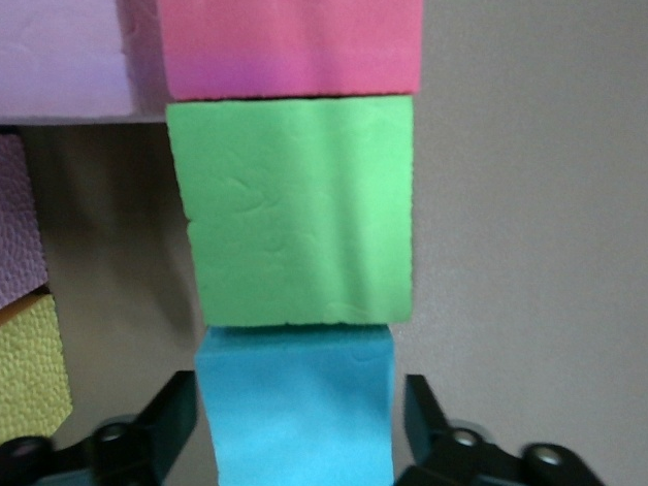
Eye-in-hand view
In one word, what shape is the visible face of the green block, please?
Square
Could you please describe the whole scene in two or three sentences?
Several colourful blocks sit against a plain grey surface, with pink, green and light blue ones lined up in the middle. A lavender block is at the upper left, and textured purple and yellow blocks are at the left edge. Two dark gripper fingers reach in from the bottom, on either side of the light blue block.
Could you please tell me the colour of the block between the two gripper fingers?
Light blue
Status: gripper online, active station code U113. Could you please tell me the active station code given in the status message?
The active station code is U113.
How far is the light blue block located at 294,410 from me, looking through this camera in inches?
4.7 inches or so.
